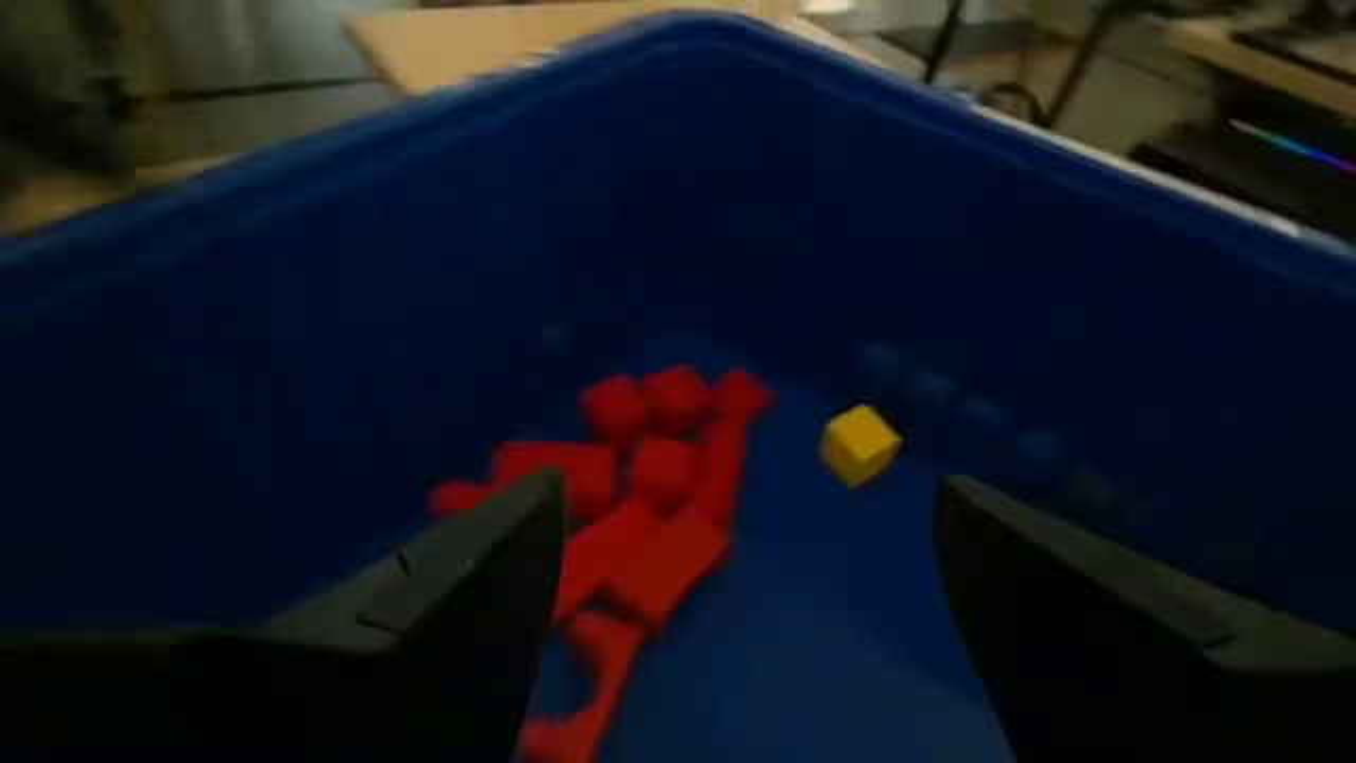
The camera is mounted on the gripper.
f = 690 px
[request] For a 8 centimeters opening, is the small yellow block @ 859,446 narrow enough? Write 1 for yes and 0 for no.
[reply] 1
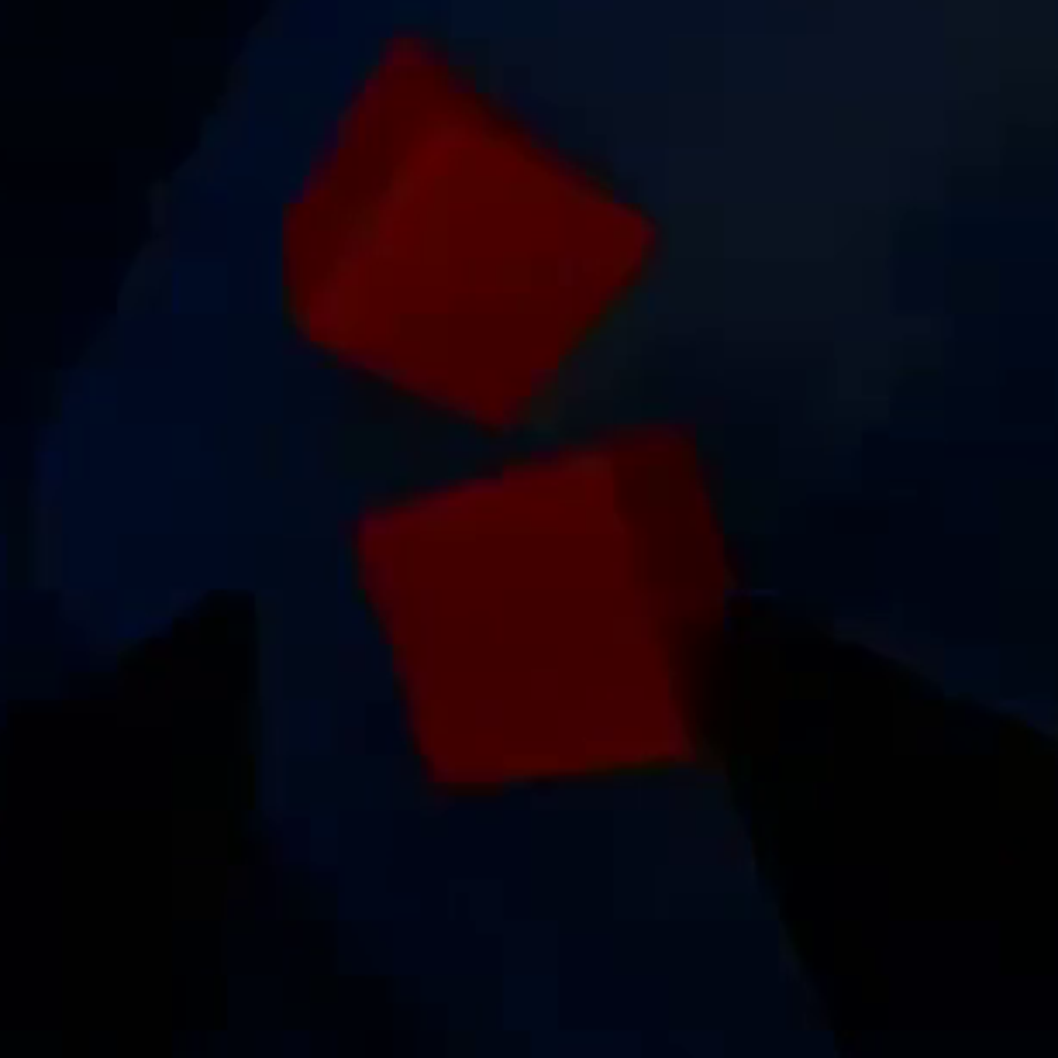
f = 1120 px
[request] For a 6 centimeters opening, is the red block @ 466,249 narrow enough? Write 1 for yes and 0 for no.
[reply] 1
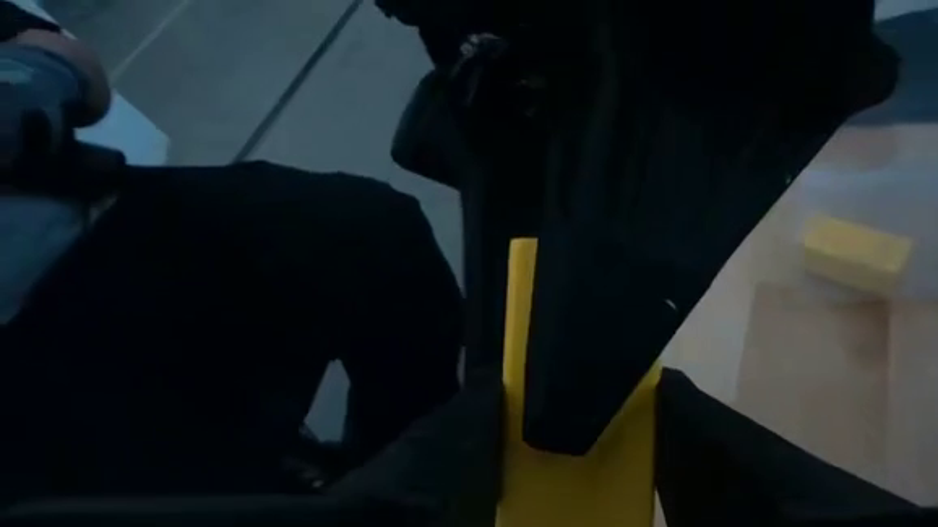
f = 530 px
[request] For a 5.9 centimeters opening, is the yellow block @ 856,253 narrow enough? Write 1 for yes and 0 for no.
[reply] 1
